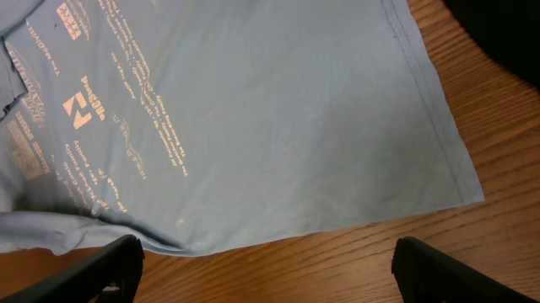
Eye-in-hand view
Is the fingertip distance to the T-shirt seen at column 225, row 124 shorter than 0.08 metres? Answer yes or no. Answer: No.
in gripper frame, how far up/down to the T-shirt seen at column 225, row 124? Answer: 0.021 metres down.
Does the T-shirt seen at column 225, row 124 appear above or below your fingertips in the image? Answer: Above.
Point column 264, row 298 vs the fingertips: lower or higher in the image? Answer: Lower.
